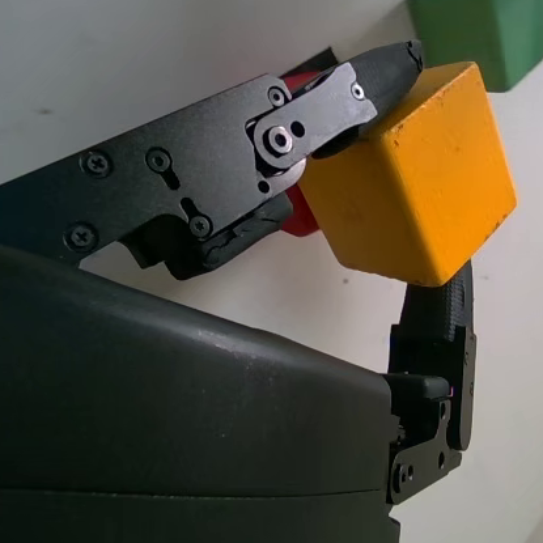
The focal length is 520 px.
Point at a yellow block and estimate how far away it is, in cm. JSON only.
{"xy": [411, 198], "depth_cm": 13.0}
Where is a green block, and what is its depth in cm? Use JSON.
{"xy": [484, 11], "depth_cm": 21.5}
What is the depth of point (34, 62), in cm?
15.7
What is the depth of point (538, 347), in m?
0.454
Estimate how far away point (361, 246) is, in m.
0.157
